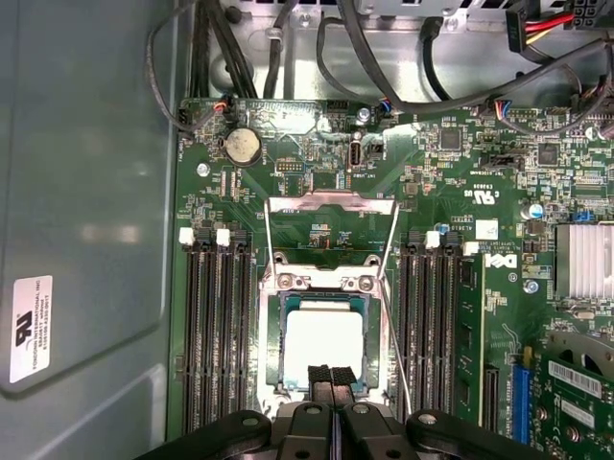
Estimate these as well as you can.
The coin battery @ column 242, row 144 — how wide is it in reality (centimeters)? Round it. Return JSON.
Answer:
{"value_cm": 2}
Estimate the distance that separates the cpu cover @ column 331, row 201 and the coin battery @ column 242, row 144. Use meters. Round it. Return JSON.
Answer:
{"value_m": 0.06}
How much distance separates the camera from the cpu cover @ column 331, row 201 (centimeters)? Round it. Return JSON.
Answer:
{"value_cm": 22}
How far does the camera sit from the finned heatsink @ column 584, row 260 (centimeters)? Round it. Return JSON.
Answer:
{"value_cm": 21}
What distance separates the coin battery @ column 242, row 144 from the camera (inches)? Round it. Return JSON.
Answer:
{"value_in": 9}
